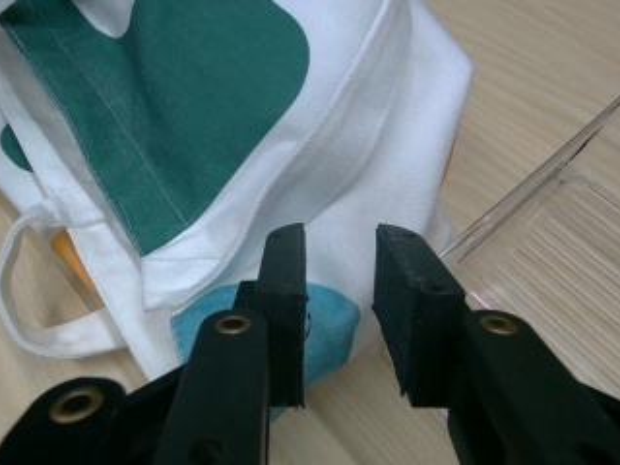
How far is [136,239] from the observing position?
0.631 feet

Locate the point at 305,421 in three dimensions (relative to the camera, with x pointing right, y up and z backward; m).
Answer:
(-0.002, -0.081, -0.180)

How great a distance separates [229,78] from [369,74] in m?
0.069

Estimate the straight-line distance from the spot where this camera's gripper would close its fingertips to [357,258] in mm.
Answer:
29

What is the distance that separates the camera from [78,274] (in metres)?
0.198

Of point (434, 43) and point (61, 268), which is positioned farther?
point (61, 268)

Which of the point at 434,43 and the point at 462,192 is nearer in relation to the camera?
the point at 434,43

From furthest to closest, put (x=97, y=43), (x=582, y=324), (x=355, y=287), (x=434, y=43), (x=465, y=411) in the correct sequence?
(x=97, y=43), (x=582, y=324), (x=434, y=43), (x=355, y=287), (x=465, y=411)

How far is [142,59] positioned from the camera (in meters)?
0.201

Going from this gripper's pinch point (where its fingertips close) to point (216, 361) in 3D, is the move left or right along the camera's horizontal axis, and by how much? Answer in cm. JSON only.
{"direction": "left", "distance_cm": 2.1}

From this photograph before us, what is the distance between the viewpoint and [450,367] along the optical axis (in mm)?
78

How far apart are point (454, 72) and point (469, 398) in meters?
0.134

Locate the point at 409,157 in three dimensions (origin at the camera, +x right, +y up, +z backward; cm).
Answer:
(3.7, 2.7, -15.5)

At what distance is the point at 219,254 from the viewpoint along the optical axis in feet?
0.580

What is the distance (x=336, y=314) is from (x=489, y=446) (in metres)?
0.075

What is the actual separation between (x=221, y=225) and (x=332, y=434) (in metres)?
0.100

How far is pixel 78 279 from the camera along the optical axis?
0.694ft

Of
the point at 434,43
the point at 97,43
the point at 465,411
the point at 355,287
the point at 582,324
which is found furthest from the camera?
the point at 97,43

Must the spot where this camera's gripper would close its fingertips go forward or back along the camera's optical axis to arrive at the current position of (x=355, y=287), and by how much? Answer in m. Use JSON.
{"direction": "forward", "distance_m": 0.025}

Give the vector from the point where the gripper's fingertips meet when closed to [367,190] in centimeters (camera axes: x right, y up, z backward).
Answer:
(1.3, 2.1, -4.0)

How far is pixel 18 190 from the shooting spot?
218 millimetres

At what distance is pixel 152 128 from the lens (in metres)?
0.203

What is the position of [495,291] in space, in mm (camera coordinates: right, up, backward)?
(89, -28, -204)

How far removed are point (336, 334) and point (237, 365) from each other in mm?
72

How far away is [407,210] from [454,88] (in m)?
0.054

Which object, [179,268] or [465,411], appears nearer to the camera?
[465,411]

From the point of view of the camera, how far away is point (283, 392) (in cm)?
7.9
